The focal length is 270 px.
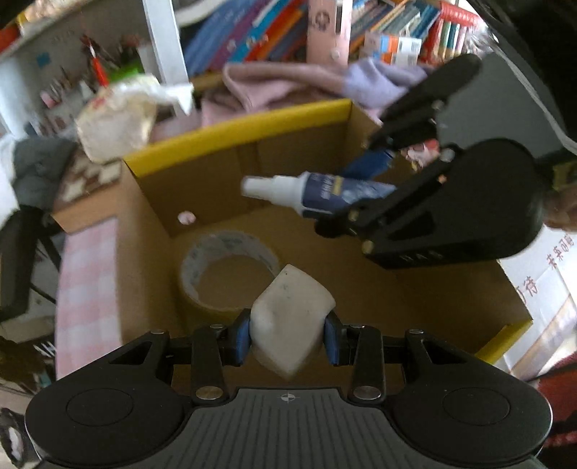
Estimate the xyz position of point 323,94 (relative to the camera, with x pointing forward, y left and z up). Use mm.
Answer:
(408, -58, 268)

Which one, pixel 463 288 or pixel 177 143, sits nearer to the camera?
pixel 463 288

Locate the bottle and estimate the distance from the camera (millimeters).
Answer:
(317,191), 169 millimeters

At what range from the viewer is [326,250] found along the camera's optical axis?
271 millimetres

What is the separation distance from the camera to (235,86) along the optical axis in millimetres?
347

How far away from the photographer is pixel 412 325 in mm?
226

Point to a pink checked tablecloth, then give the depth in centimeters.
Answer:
(87, 289), 24.6 centimeters

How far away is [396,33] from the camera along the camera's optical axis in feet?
1.47

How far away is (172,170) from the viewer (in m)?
0.21

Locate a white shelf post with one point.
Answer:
(166, 47)

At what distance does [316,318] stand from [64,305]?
0.30m

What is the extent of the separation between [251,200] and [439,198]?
217mm

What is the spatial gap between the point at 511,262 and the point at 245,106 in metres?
0.42

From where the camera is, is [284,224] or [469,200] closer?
[469,200]

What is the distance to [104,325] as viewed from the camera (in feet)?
0.74

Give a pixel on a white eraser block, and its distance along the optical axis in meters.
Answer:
(292, 314), 0.132 meters

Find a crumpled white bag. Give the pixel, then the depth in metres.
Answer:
(119, 115), 0.240 metres

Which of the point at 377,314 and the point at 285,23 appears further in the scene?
the point at 285,23

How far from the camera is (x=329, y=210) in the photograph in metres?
0.17

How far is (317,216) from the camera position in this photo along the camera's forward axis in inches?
6.91

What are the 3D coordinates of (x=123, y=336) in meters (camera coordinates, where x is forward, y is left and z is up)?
(0.109, 0.082, -0.043)

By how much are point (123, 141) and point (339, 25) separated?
0.41 meters

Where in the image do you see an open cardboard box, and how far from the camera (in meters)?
[238,134], 0.208 meters
